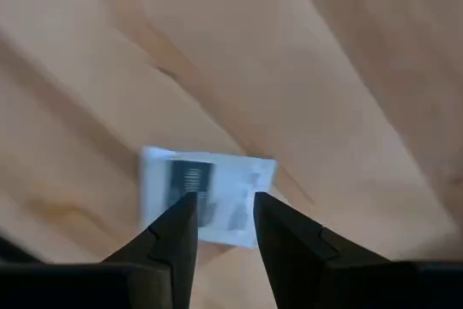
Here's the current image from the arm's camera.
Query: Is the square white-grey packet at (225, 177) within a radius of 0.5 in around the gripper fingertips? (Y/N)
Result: N.
